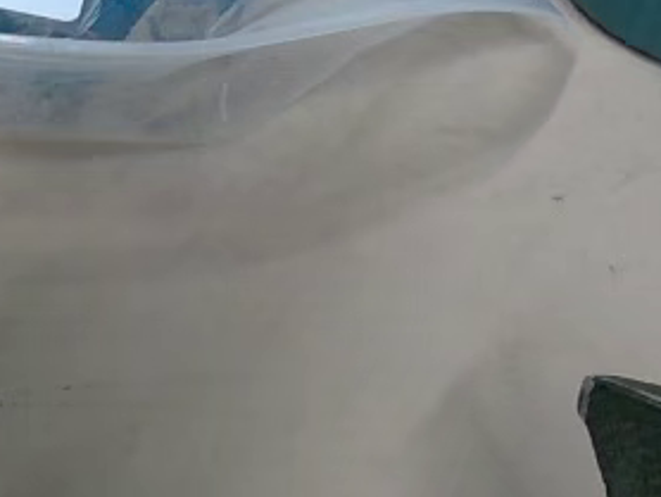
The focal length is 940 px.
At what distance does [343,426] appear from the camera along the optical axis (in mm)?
118

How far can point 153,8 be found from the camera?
152mm

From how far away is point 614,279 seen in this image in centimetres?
14.6

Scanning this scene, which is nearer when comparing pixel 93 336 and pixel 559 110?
pixel 93 336

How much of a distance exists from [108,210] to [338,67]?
5.0 centimetres

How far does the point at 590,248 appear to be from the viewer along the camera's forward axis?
151mm

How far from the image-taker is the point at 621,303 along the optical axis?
0.14m

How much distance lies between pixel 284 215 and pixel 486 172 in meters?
0.04

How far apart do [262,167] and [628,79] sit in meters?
0.07

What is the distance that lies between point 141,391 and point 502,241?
0.201 ft

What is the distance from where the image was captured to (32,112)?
0.14 meters

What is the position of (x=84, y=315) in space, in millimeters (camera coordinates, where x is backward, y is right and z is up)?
(-125, -33, -9)

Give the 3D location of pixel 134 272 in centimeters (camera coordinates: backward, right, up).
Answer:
(-13.1, -2.8, -0.3)

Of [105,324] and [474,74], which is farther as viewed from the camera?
[474,74]

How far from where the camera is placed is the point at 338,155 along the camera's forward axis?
15.6 cm

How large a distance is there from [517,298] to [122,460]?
0.203 feet

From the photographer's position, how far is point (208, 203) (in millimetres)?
143

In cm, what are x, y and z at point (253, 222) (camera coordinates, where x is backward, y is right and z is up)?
(-14.2, -1.2, 0.4)

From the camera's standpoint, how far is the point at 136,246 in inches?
5.31

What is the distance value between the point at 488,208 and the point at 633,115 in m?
0.04

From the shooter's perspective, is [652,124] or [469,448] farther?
[652,124]
